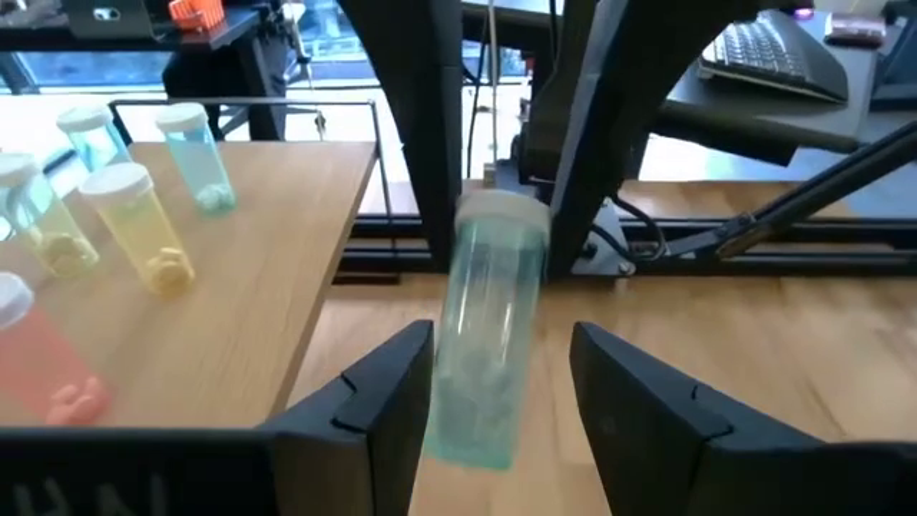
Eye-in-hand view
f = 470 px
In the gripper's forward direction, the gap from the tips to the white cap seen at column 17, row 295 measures 3.8 centimeters.
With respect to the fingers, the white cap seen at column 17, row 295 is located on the left.
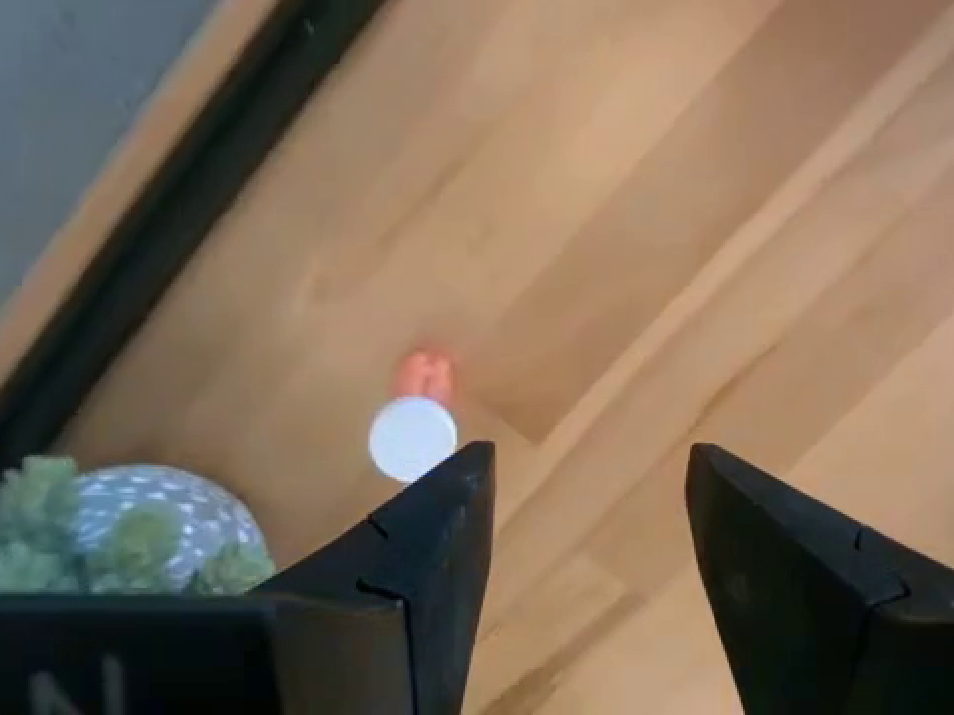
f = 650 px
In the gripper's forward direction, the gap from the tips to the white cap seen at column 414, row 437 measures 7.6 centimeters.
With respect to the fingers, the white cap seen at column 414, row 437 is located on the left.
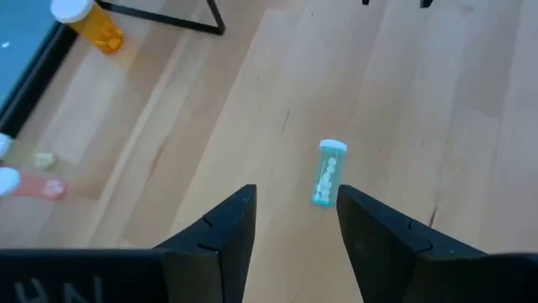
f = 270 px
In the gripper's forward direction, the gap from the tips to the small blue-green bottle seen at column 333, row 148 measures 16.4 centimeters.
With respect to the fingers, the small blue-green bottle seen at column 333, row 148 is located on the right.
